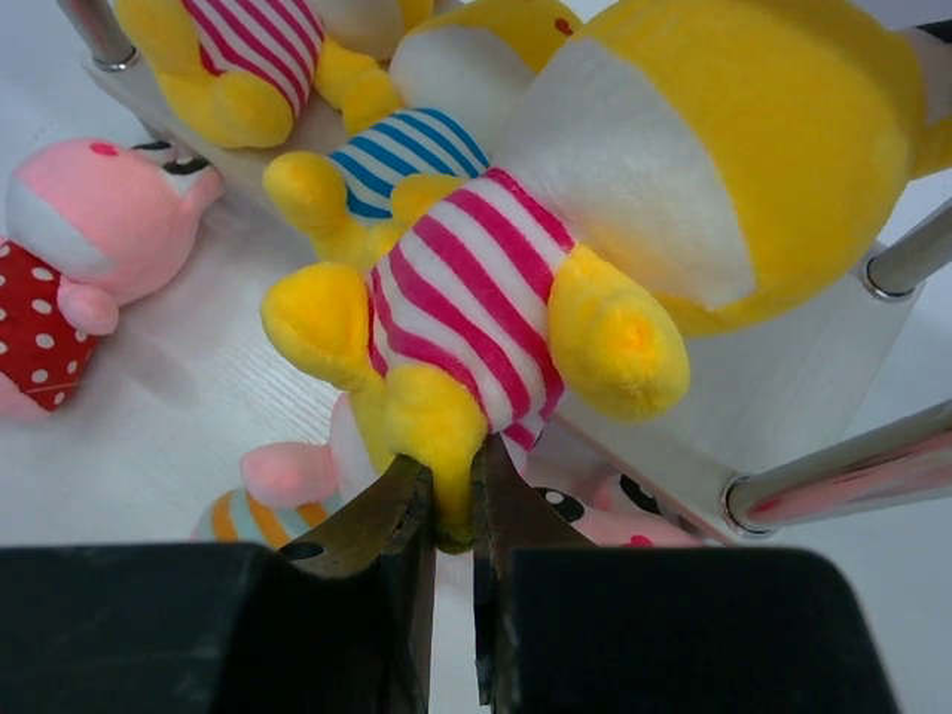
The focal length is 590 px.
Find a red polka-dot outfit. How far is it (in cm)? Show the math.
Location: (45, 353)
Edges: (48, 265), (48, 411)
Size in the image = 411 - 265 = 146 px
Actual size ~ 8.1 cm
Distance = focal length * actual size / size in the image = 590 * 8.1 / 146 = 32.7 cm
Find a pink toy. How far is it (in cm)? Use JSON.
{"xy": [104, 214], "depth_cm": 30.9}
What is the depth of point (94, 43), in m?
0.352
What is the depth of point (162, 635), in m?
0.031
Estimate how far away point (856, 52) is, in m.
0.117
